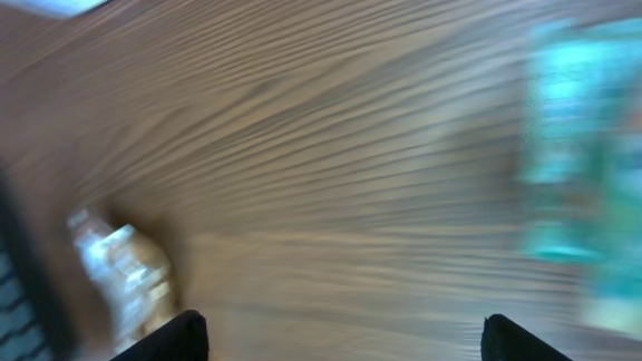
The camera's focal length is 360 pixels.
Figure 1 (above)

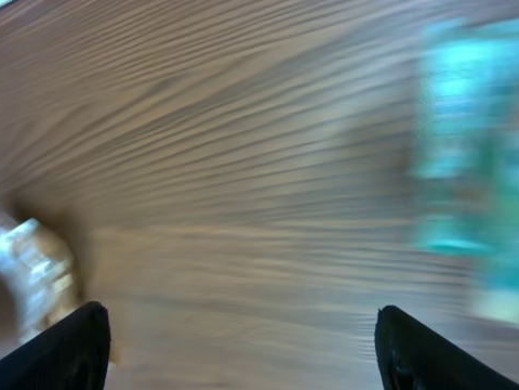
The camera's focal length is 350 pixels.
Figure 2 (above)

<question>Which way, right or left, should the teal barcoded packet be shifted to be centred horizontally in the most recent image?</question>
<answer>left</answer>
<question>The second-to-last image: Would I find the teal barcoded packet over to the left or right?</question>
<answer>right</answer>
